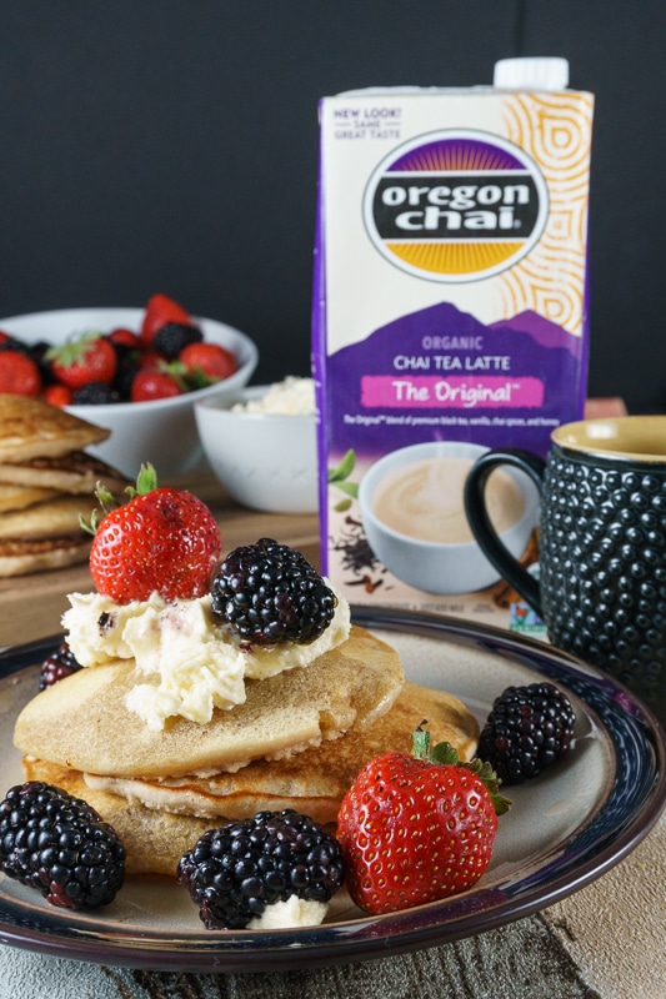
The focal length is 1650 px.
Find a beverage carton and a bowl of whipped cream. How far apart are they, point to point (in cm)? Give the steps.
Beverage carton: pixel (442, 325), depth ≈ 53.5 cm
Bowl of whipped cream: pixel (264, 445), depth ≈ 67.7 cm
Offset across the image ≈ 7.2 cm
Depth offset = 67.7 - 53.5 = 14.2 cm
Straight-line distance = √(offset across the image² + depth offset²) = √(7.2² + 14.2²) = 15.9 cm
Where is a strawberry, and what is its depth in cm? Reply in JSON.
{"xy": [417, 827], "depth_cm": 36.4}
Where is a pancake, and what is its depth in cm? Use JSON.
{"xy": [256, 783], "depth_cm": 39.6}
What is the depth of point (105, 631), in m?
0.421
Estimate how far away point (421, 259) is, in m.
0.529
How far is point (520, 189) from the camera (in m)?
0.523
